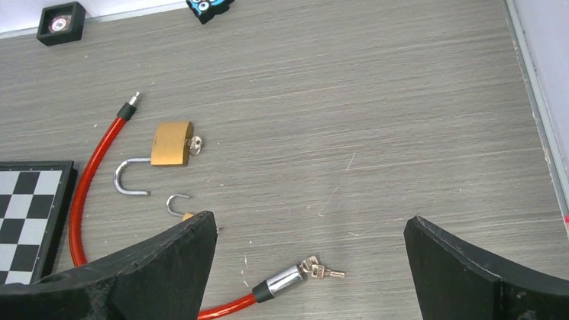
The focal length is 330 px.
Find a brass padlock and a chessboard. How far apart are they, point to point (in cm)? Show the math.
Brass padlock: pixel (176, 144), depth ≈ 46.5 cm
Chessboard: pixel (32, 185), depth ≈ 47.6 cm
Gap across the image ≈ 22.3 cm
Depth gap = 47.6 − 46.5 = 1.1 cm
Total distance = √(gap across the image² + depth gap²) = √(22.3² + 1.1²) = 22.3 cm
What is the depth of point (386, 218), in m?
0.407
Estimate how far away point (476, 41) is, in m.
0.463
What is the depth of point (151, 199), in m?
0.463
